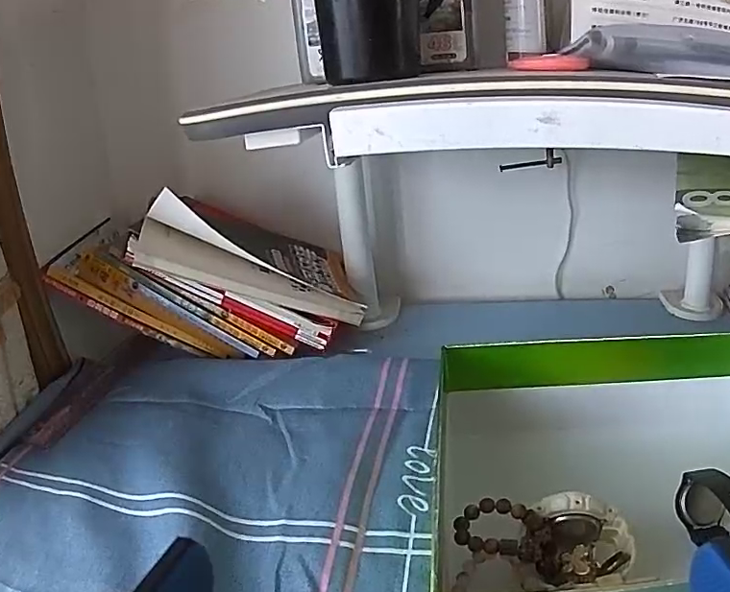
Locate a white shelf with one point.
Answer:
[526,106]

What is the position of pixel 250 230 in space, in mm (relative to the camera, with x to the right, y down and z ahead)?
(-122, -71, 620)

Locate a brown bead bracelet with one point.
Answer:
(493, 527)

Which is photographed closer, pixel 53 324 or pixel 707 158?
pixel 707 158

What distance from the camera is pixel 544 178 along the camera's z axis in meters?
0.592

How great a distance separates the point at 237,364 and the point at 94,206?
284 millimetres

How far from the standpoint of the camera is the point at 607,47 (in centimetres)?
33.0

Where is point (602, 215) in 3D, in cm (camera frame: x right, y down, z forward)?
(25.1, -9.2, 59.5)

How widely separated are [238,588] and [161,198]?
311 mm

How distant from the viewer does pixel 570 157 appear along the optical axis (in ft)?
1.892

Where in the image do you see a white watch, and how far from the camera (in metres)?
(591, 527), 0.273 metres

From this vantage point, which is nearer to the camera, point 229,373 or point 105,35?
point 229,373

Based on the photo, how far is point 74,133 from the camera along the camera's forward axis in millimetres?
602

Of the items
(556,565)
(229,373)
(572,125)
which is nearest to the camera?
(556,565)

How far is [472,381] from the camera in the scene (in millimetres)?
384

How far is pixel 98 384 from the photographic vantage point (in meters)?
0.555

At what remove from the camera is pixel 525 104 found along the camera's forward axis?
0.297m

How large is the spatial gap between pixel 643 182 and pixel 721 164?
0.165m

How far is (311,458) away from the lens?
1.328ft

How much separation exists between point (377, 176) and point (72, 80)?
375 mm

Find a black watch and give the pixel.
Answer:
(721, 509)
